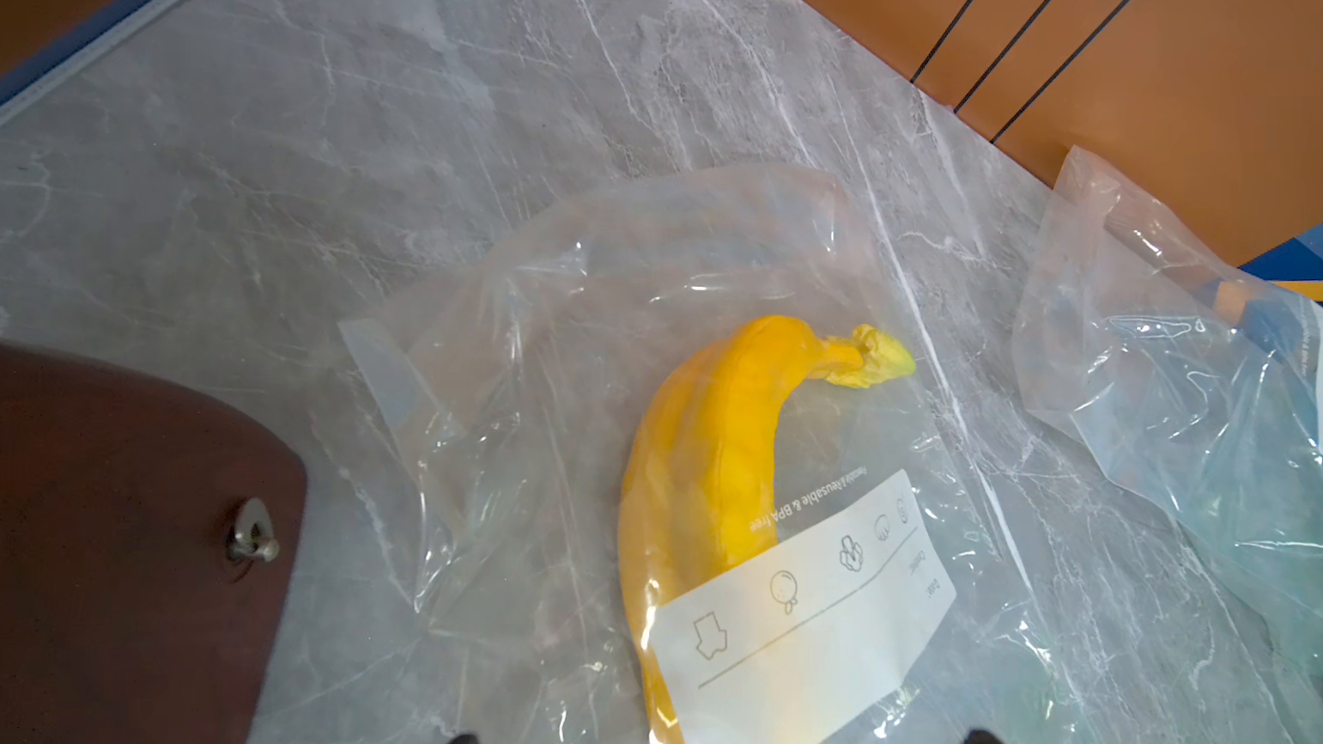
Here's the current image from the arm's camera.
**Question:** Please determine how far apart the bagged banana at pixel (724, 599) and the white label at pixel (798, 637) are.
A. 26 millimetres
B. 48 millimetres
**Answer:** A

**Question:** Do you know how wide the white label at pixel (798, 637) is?
A. 53 millimetres
B. 386 millimetres
C. 103 millimetres
D. 200 millimetres
**Answer:** A

**Question:** camera to the bagged banana at pixel (724, 599) distance pls
A. 76 millimetres
B. 162 millimetres
C. 36 millimetres
D. 17 millimetres
**Answer:** B

